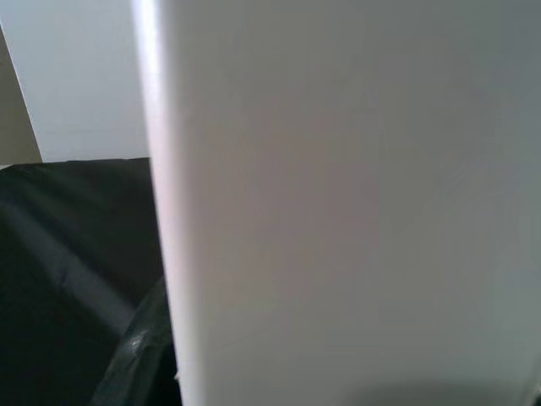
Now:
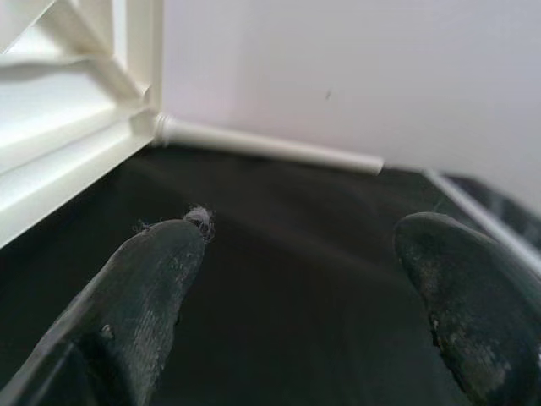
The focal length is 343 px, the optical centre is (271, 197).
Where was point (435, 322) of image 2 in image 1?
on the gripper
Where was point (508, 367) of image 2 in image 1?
on the gripper
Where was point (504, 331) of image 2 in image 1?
on the gripper
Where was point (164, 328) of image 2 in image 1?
on the gripper
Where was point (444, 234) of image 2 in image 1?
on the gripper
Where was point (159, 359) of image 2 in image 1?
on the gripper
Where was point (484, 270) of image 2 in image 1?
on the gripper
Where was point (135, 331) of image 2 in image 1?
on the gripper
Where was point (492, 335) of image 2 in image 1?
on the gripper
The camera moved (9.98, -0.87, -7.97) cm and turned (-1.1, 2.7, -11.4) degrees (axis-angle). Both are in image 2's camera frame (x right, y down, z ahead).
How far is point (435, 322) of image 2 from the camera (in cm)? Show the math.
Match in image 1: it moves with the camera, so can't triangulate
Depth by eye ≈ 7.8 cm
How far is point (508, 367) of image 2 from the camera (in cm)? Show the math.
Match in image 1: it moves with the camera, so can't triangulate
Depth by eye ≈ 6.0 cm
